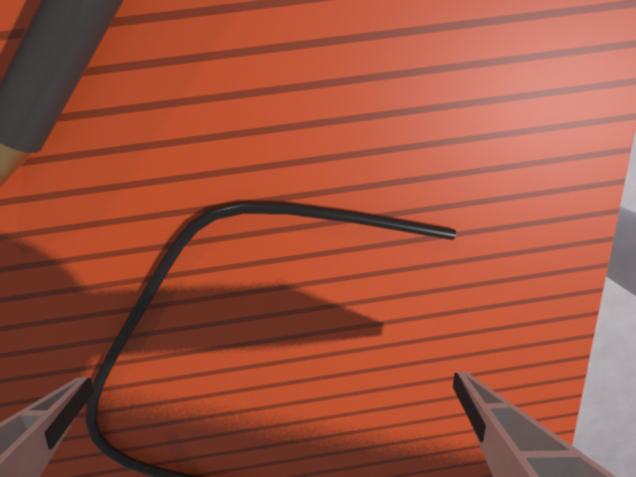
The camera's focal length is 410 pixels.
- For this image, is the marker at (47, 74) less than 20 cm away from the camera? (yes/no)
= yes
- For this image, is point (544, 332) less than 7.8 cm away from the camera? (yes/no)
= no
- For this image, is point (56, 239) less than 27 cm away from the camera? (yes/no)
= yes
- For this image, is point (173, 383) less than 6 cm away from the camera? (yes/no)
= no
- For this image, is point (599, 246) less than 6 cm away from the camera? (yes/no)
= no
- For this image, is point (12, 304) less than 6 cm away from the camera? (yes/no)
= no
